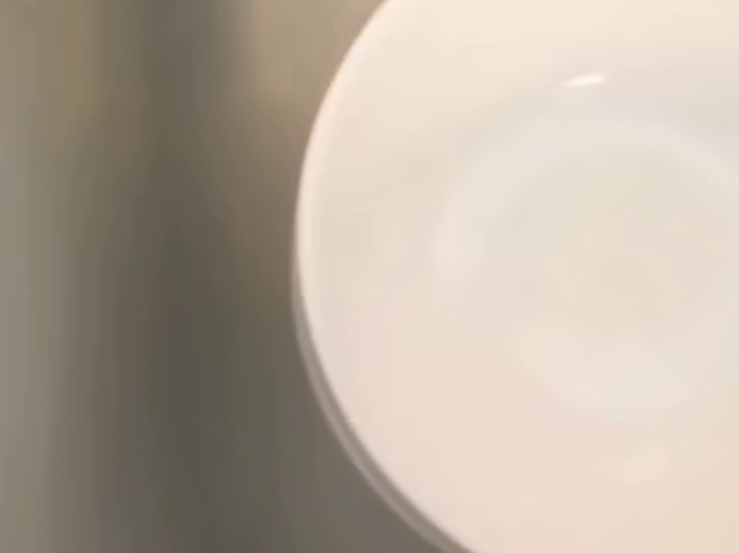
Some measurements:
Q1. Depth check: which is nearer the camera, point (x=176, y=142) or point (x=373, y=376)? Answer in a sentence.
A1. Point (x=373, y=376) is closer.

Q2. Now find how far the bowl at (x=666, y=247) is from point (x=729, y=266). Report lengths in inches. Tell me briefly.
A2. ~0.6 inches

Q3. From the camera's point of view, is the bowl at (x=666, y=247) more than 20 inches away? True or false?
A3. false

